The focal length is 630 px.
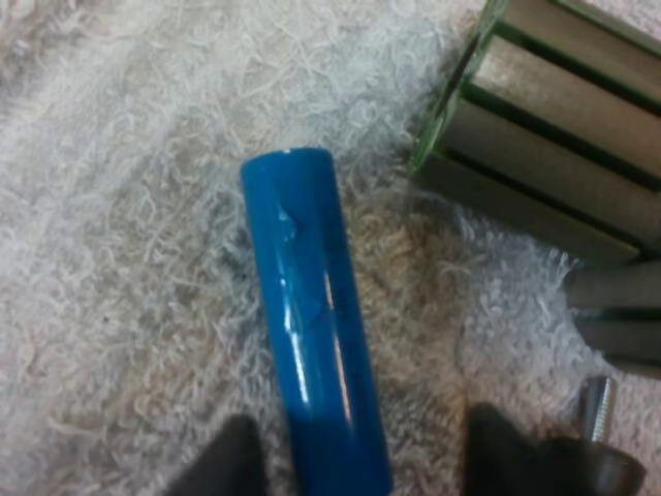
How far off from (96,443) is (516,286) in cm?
9.0

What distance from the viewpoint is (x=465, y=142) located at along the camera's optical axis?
0.340ft

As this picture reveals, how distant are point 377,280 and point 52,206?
0.066m

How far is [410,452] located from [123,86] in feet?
0.307

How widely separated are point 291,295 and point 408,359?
1.24 inches

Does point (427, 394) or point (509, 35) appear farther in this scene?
point (427, 394)

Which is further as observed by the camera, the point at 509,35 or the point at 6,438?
the point at 6,438

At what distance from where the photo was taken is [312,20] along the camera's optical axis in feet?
0.431

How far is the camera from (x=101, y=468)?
0.122 m

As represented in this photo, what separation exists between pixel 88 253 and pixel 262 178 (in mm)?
39

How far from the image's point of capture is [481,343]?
0.131 m

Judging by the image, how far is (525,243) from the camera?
0.438 feet

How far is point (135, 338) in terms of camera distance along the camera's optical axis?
12.4 centimetres

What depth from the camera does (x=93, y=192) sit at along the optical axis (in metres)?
0.125

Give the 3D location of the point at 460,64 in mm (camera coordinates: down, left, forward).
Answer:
(-36, -22, 118)

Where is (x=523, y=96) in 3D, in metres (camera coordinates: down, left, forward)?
(-0.026, -0.028, 0.100)

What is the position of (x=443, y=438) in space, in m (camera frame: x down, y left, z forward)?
(0.037, -0.021, 0.129)

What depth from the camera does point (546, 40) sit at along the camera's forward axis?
98 mm

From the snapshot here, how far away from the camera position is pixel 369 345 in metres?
0.129

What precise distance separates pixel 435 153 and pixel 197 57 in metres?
0.055
